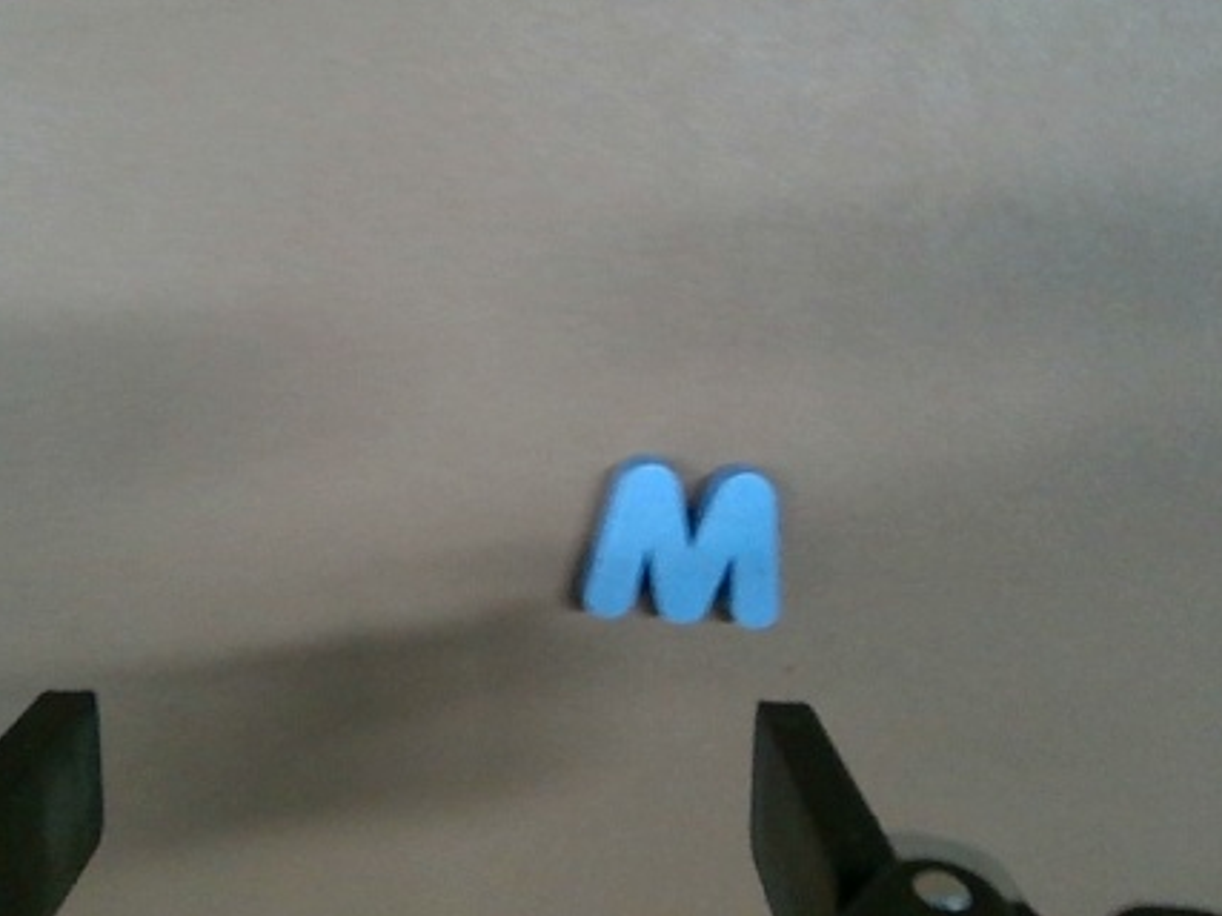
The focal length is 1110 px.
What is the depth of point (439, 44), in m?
0.210
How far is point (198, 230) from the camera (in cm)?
21.0
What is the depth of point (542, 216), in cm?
21.5
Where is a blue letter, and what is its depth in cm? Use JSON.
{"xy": [645, 536], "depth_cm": 21.6}
